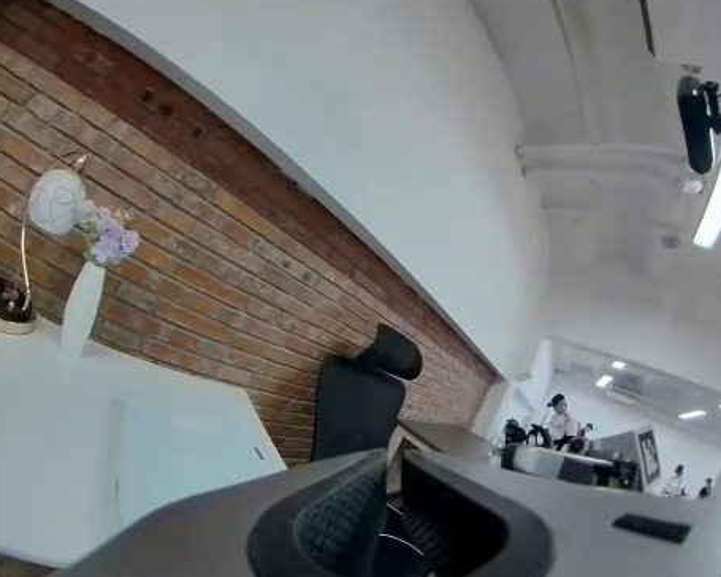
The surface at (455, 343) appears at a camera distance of 1609mm.
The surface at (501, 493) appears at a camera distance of 49mm.
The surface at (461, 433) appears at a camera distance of 1647mm.
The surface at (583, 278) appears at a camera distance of 2271mm.
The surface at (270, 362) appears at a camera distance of 833mm.
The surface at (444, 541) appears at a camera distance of 57mm.
